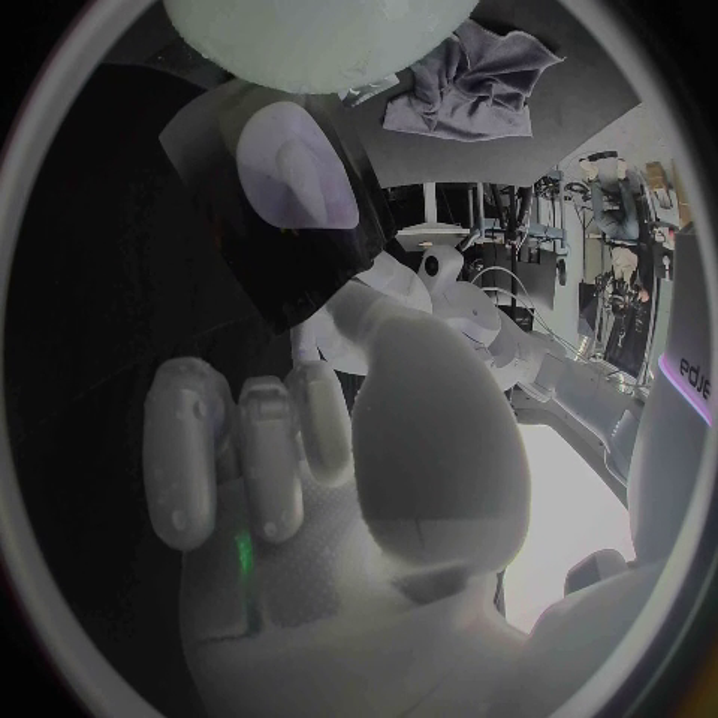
### I'd like the distance from the camera to pixel (x=485, y=165).
about 14.0 in

### i need the depth for pixel (x=259, y=347)
about 28.5 in

### What is the Euclidean distance between pixel (x=240, y=311) and pixel (x=385, y=145)?
about 23.1 in

### Say the depth of pixel (x=223, y=286).
about 21.2 in

### Quick one: depth of pixel (x=421, y=159)?
about 15.2 in

